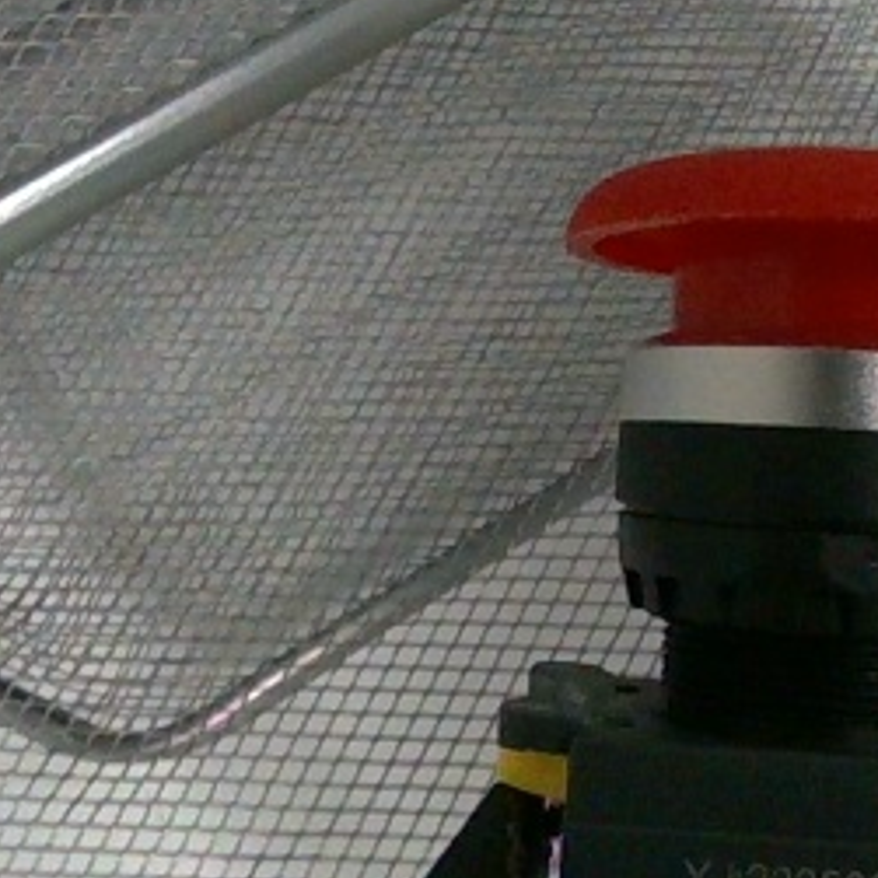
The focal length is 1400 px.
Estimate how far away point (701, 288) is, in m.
0.09
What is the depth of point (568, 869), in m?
0.08
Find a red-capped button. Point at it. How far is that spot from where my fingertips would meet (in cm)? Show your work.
Where the fingertips would meet: pixel (768, 776), depth ≈ 10.2 cm
Red-capped button: pixel (851, 250), depth ≈ 8.7 cm
Forward = object depth - fingertip depth = 8.7 - 10.2 = -1.5 cm
Right of the fingertips ≈ 0.4 cm
Down from the fingertips ≈ -3.6 cm
Distance = √(forward² + right² + down²) = √((-1.5)² + 0.4² + (-3.6)²) = 3.9 cm
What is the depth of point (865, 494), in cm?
8.5
